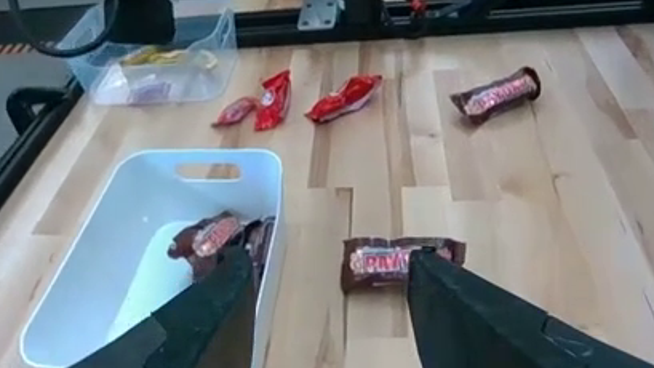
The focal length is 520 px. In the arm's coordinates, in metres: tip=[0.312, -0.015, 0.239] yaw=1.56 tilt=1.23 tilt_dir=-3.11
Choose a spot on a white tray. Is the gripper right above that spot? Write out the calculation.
White tray: pixel (119, 277)
Going straight down, the gripper lands: below the image
Error right in the image ~ -0.171 m
Error up in the image ~ 0.195 m
Image right, in the arm's axes = (cos(yaw), sin(yaw)) = (cos(1.56), sin(1.56)) = (0.011, 1.000)
Image up, in the arm's axes = (-sin(yaw), cos(yaw)) = (-1.000, 0.011)
Move = error right * image right + error up * image up = -0.171 * (0.011, 1.000) + 0.195 * (-1.000, 0.011) = (-0.197, -0.169) m
Goal = tip + move = (0.312, -0.015) + (-0.197, -0.169) = (0.115, -0.184) m
Distance to move = sqrt((-0.197)**2 + (-0.169)**2) = 0.260 m
Lined up (within 0.02 m)? 0.260 >= 0.02, so no
